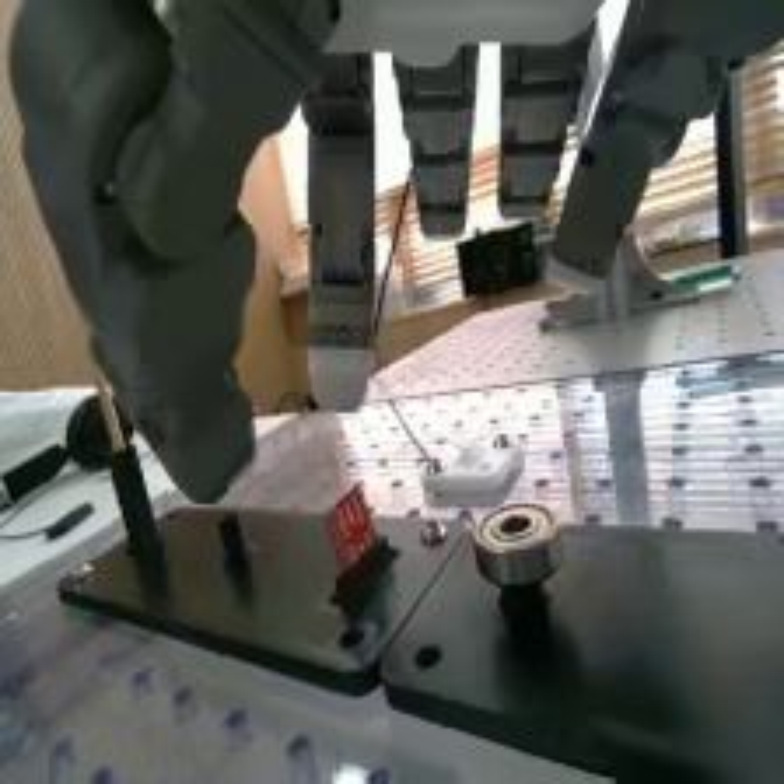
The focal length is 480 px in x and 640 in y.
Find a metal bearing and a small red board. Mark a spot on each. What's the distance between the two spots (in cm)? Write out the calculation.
Metal bearing: at (519, 544), depth ≈ 12.3 cm
Small red board: at (351, 533), depth ≈ 16.5 cm
Offset in the image plane ≈ 4.7 cm
Depth offset = 16.5 - 12.3 = 4.2 cm
Straight-line distance = √(offset in the image plane² + depth offset²) = √(4.7² + 4.2²) = 6.3 cm
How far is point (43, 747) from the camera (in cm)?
14.5
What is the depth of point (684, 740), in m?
0.087
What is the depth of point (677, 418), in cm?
22.6
